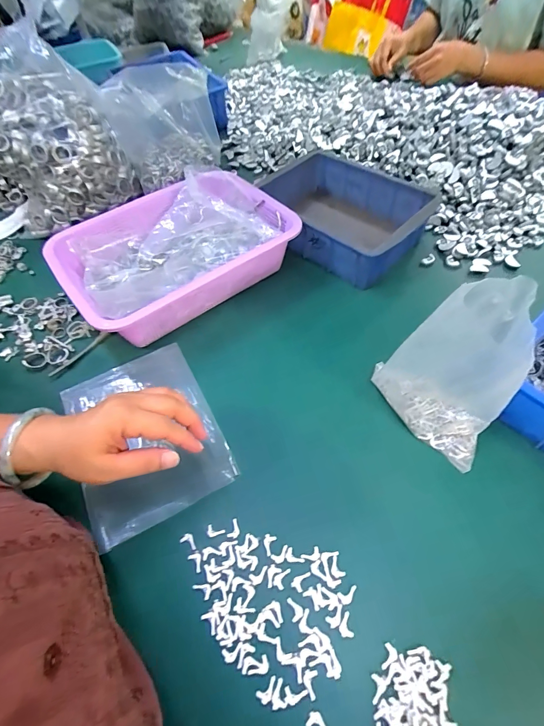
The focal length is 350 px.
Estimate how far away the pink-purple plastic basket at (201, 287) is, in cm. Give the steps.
Edge pixels: (73, 305), (268, 195)
True size ≈ 32.3 cm
Apparent size = √((268 - 73)² + (305 - 195)²) = 224 px
Depth = focal length × true size / apparent size = 350 × 32.3 / 224 = 50.5 cm
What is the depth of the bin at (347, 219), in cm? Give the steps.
Edge pixels: (274, 173), (412, 249)
True size ≈ 24.9 cm
Apparent size = √((412 - 274)² + (249 - 173)²) = 158 px
Depth = focal length × true size / apparent size = 350 × 24.9 / 158 = 55.2 cm
